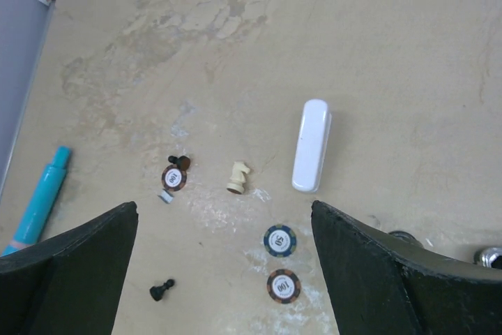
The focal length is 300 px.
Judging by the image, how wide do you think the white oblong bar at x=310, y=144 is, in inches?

roughly 1.3 inches

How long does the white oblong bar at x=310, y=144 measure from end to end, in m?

0.105 meters or so.

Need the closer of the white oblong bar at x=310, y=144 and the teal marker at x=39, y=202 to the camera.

I'd say the white oblong bar.

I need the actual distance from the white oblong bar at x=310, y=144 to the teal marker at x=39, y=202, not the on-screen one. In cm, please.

I'd say 43.1 centimeters.

